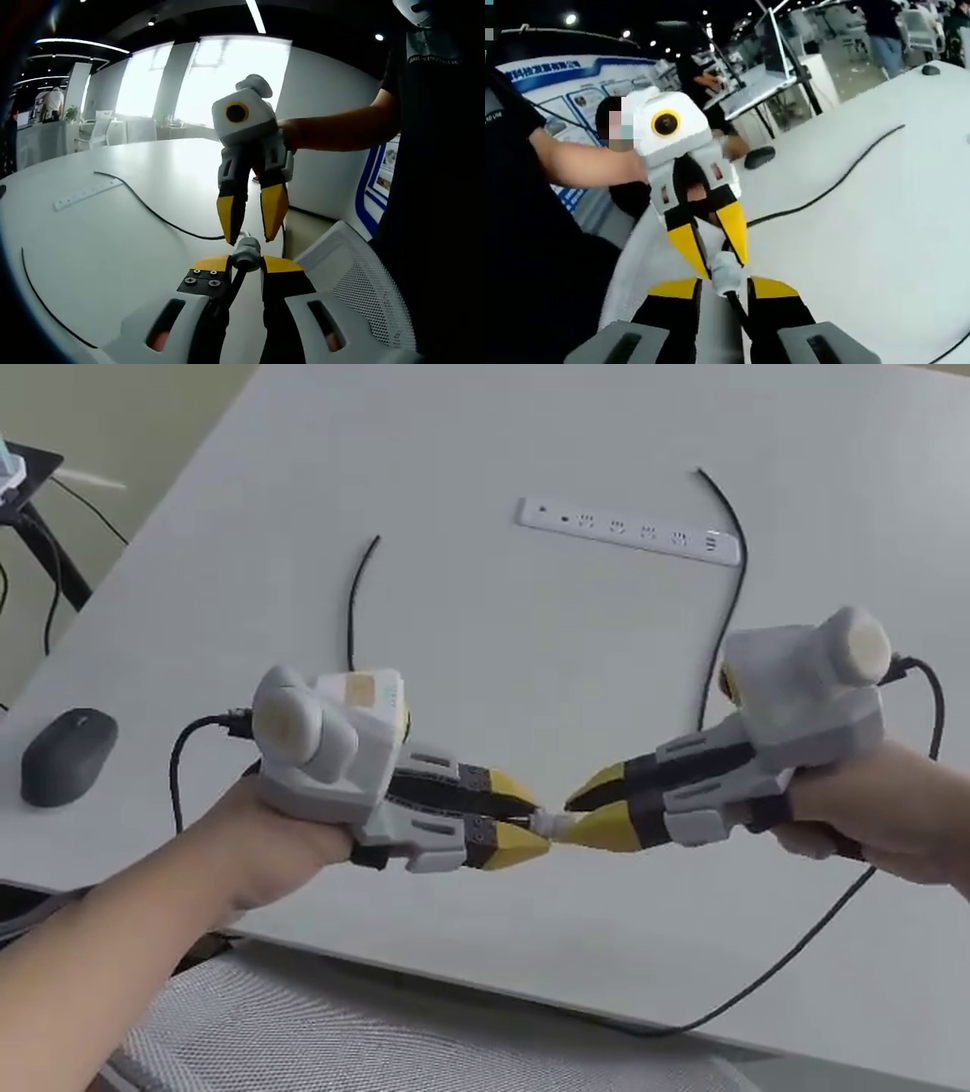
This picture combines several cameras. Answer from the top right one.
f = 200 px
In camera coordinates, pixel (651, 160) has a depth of 0.192 meters.
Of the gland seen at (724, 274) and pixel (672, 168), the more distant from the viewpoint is pixel (672, 168).
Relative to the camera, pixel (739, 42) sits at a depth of 3.825 meters.
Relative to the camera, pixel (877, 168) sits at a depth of 0.309 meters.
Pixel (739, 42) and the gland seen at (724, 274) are 4.978 meters apart.
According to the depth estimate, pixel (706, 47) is 1.353 meters from the camera.
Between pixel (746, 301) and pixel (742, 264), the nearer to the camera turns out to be pixel (742, 264).
